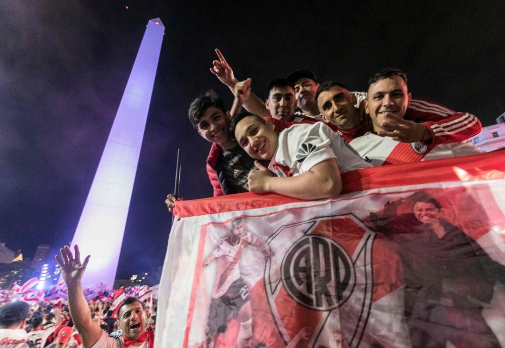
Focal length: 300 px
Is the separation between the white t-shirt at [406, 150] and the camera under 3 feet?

no

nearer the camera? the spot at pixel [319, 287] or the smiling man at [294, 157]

spot at pixel [319, 287]

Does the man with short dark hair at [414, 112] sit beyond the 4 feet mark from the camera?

yes

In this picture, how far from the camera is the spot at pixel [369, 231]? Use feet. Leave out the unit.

4.1

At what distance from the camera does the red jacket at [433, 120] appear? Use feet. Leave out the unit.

5.4

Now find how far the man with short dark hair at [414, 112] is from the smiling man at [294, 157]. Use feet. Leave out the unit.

2.6

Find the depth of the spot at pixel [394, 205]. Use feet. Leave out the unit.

4.1

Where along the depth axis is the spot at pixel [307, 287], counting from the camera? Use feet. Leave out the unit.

4.0

